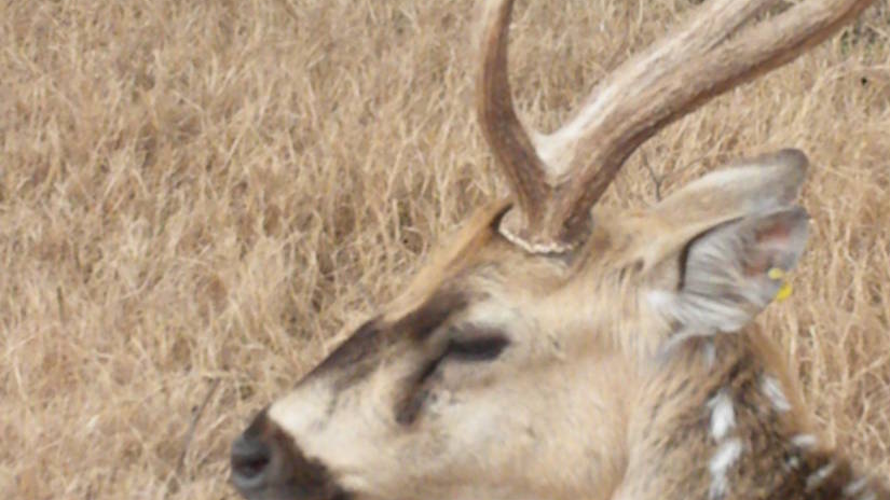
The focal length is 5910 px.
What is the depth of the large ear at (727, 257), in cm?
423.0
